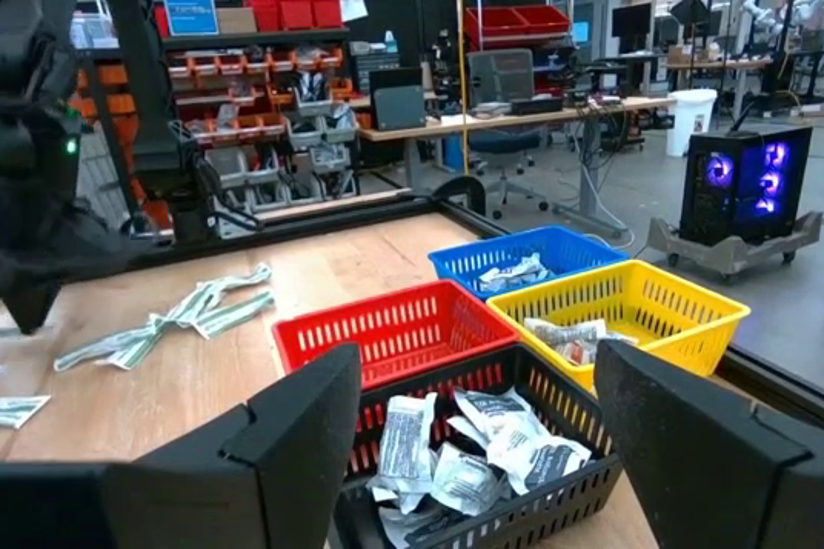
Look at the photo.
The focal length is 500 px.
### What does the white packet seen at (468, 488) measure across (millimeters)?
34

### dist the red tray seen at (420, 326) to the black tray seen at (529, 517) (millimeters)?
205

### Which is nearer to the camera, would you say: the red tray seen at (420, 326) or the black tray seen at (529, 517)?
black tray

